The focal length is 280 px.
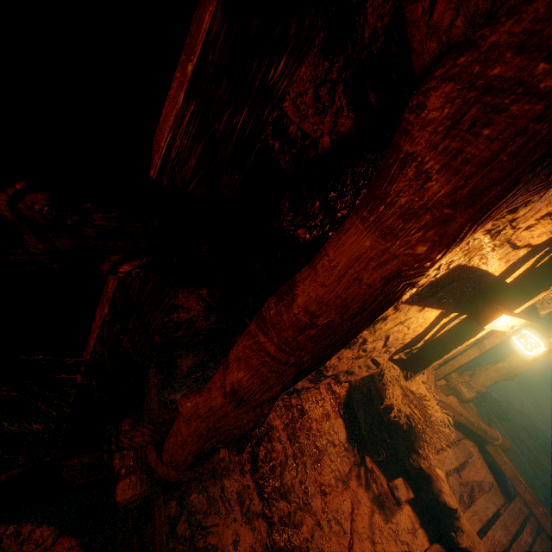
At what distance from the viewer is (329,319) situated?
998mm

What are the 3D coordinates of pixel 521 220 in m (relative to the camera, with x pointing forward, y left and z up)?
(2.53, -2.25, 0.51)

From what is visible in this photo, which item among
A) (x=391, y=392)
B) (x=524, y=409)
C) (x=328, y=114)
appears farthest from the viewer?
(x=524, y=409)

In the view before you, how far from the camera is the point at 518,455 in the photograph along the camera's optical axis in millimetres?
6680

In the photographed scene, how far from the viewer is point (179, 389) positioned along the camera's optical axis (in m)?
2.92

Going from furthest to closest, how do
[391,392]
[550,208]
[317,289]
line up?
[391,392], [550,208], [317,289]

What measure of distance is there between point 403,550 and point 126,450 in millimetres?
3609

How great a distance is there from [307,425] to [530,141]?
402cm

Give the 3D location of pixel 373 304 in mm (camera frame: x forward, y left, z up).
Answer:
(938, -330, -95)

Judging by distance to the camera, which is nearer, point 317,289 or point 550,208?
point 317,289

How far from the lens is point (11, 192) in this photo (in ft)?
2.20

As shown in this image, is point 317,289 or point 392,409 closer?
point 317,289

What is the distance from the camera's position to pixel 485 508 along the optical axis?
4270 millimetres

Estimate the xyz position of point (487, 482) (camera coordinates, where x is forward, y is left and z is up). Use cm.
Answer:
(516, -396, -386)

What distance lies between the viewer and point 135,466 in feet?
6.05

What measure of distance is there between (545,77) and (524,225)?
9.38 feet

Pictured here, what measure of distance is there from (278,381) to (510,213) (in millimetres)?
2437

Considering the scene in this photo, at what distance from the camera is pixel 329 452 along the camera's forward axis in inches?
149

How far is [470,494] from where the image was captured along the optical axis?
4898 mm

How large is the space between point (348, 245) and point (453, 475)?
588 centimetres

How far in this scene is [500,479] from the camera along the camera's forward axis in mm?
5555

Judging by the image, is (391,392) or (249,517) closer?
(249,517)

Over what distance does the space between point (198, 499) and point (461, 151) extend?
11.1 feet
